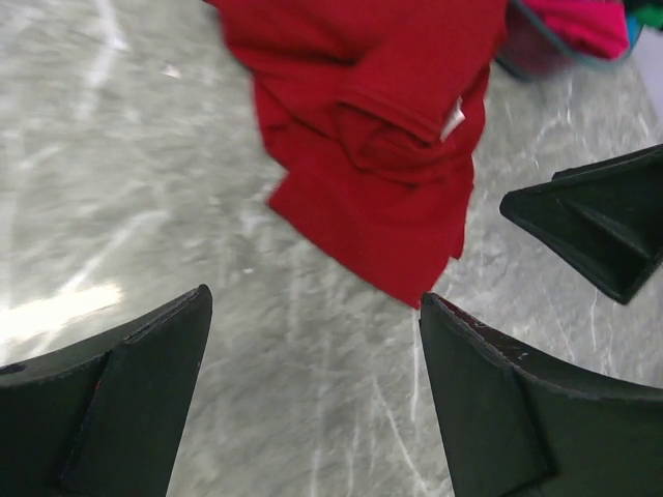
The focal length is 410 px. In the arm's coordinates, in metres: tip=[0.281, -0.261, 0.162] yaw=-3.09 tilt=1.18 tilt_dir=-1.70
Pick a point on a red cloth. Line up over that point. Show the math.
Red cloth: pixel (359, 80)
Where the gripper would land: (236, 325)
Offset right in the image ≈ 0.060 m
Offset up in the image ≈ 0.166 m
Image right, in the arm's axes = (cos(yaw), sin(yaw)) = (cos(-3.09), sin(-3.09)) = (-0.999, -0.052)
Image up, in the arm's axes = (-sin(yaw), cos(yaw)) = (0.052, -0.999)
Move = offset right * image right + offset up * image up = 0.060 * (-0.999, -0.052) + 0.166 * (0.052, -0.999) = (-0.051, -0.169) m
New position = tip + move = (0.281, -0.261) + (-0.051, -0.169) = (0.230, -0.430) m
Distance to move = sqrt((-0.051)^2 + (-0.169)^2) = 0.177 m
Lined up before the move (within 0.02 m)? 0.177 >= 0.02, so no
